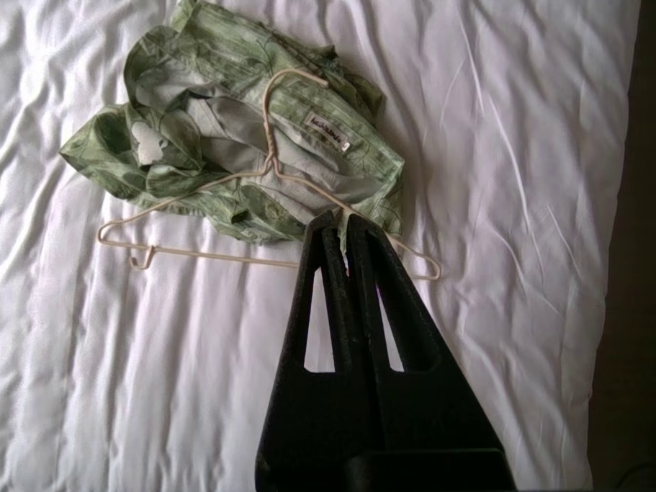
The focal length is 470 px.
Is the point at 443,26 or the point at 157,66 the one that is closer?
the point at 157,66

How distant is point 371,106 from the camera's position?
547 millimetres

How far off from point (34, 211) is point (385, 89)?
1.472 ft

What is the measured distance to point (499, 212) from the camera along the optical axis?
550 mm

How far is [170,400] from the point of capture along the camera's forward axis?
0.54 meters

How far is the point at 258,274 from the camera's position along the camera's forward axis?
0.55 metres

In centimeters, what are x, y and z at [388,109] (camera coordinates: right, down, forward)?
(7.1, -16.3, 55.7)

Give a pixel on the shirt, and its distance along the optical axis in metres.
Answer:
[221,130], 0.485 metres

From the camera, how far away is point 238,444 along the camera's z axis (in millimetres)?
540

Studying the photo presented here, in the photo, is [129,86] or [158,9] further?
[158,9]

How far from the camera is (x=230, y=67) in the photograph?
48.9cm

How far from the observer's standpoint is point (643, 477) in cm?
116.0

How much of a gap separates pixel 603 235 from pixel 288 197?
0.39 meters

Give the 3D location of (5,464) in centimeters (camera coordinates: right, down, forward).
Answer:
(-38.4, 26.0, 52.7)

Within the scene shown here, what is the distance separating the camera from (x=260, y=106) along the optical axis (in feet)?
1.64

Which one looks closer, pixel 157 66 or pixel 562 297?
pixel 157 66

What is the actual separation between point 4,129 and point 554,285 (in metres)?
0.68

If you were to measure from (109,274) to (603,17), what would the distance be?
0.68 m
